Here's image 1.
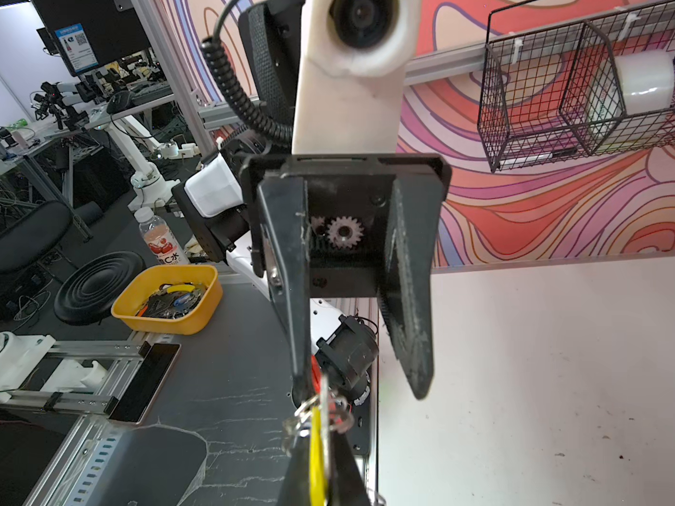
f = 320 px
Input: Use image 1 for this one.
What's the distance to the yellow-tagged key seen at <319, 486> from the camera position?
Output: That's 6.8 cm.
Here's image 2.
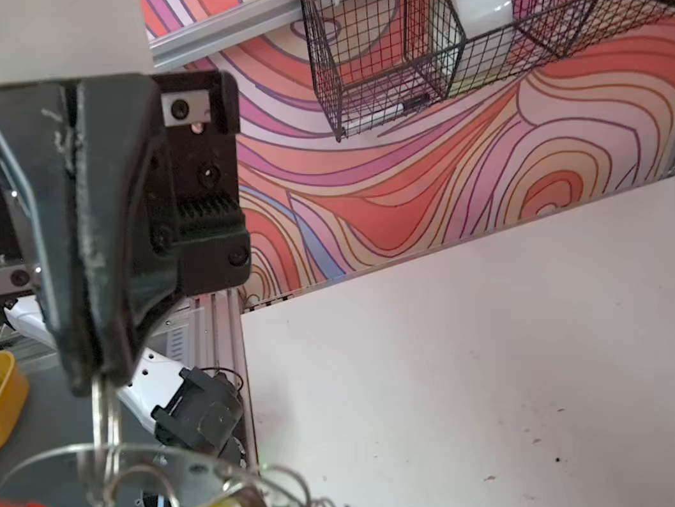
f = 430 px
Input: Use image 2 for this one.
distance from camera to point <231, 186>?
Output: The camera is 16.0 cm from point <231, 186>.
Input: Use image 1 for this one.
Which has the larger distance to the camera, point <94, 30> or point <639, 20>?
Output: I think point <94, 30>.
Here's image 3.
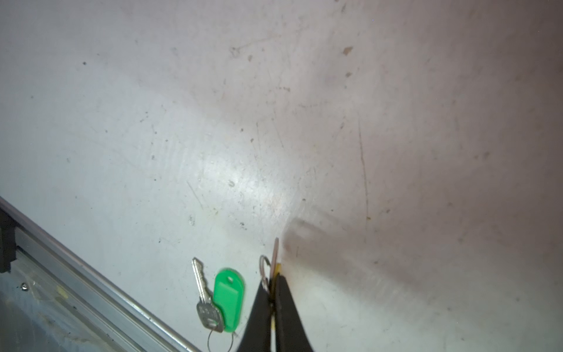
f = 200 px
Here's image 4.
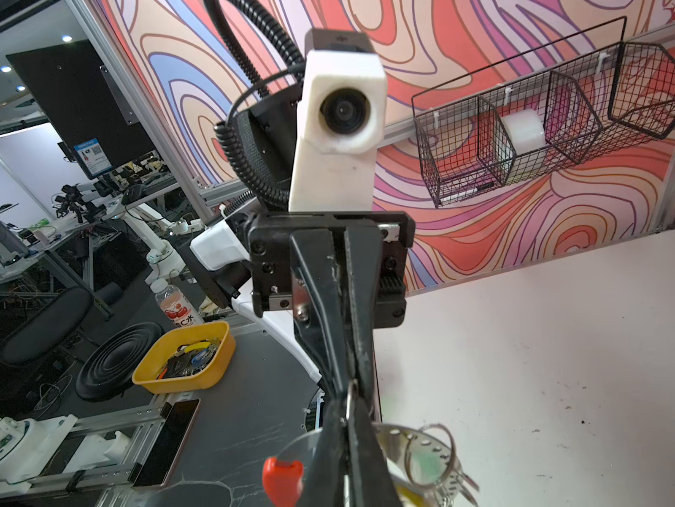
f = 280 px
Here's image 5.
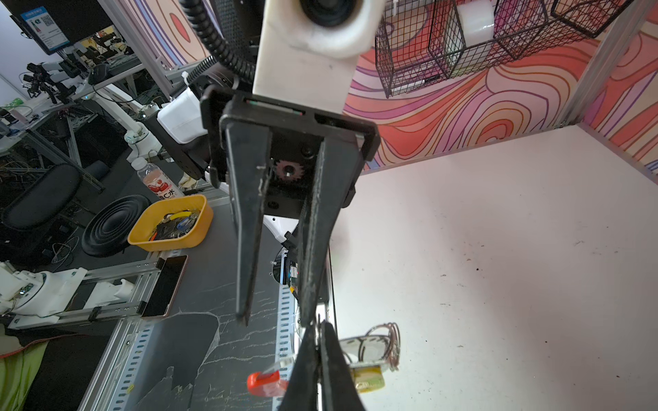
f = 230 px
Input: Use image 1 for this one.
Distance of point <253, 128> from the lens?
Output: Estimated at 16.4 cm.
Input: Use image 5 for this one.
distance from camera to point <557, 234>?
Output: Its depth is about 47.8 cm.
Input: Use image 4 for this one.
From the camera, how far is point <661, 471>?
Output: The depth is 36.0 cm.
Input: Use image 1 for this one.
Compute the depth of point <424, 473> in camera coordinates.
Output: Point <424, 473> sits about 44.7 cm away.
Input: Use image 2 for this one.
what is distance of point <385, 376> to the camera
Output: Close to 56.9 cm.
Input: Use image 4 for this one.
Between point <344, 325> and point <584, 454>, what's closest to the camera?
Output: That would be point <344, 325>.
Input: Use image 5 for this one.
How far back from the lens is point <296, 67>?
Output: Roughly 10.8 cm from the viewpoint.
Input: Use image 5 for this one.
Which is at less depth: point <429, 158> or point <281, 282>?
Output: It's point <281, 282>.
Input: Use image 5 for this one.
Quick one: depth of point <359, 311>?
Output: Close to 48.4 cm.
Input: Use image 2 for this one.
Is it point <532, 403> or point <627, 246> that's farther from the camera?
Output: Point <627, 246> is further.
